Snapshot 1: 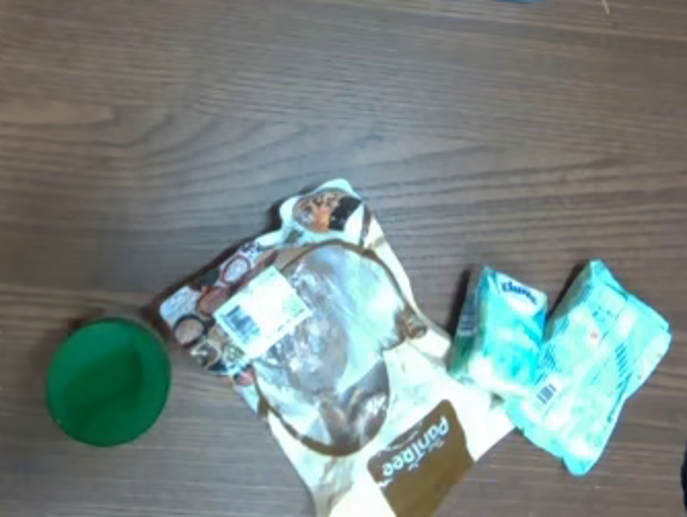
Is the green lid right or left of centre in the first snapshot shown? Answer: left
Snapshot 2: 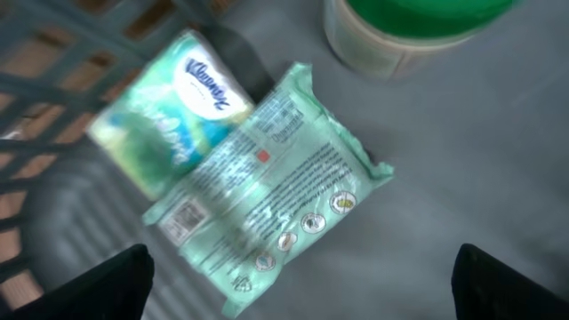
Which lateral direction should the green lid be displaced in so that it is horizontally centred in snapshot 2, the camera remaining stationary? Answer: left
